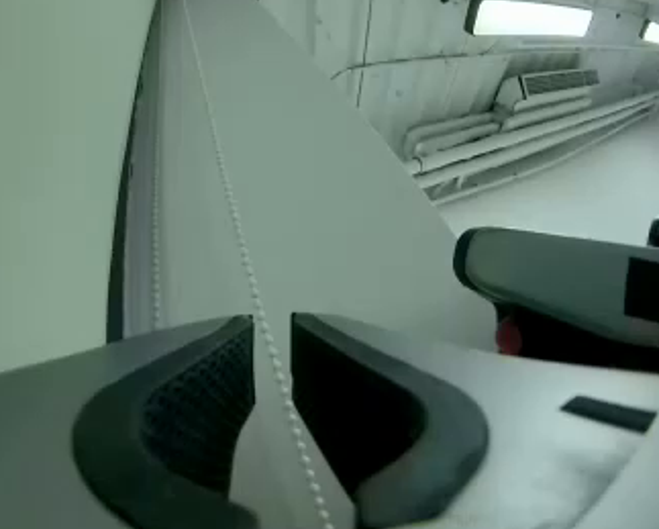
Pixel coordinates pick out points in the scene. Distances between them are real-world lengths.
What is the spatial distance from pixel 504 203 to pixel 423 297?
8.831ft

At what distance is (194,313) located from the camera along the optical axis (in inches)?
7.35

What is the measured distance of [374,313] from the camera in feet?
0.657

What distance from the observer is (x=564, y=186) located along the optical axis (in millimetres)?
2553

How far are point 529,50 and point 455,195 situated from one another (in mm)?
1284

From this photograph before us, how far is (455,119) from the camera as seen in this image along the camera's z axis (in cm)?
214.2

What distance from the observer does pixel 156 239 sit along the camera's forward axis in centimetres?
20.5

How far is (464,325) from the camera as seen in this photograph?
0.657 ft

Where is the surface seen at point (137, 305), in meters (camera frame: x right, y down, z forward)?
(-0.122, 0.033, 0.183)

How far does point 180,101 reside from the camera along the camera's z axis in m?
0.288

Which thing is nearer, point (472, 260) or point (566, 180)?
point (472, 260)

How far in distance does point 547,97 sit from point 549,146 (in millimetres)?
521

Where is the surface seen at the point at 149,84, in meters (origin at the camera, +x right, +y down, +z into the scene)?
(-0.228, -0.217, 0.300)

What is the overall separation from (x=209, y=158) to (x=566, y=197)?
3252 millimetres

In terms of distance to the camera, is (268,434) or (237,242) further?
(237,242)

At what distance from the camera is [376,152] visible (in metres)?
0.269

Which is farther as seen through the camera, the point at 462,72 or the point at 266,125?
the point at 462,72

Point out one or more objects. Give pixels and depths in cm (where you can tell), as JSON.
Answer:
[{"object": "ceiling light", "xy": [527, 19], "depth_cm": 119.5}, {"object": "chain", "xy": [223, 158]}]
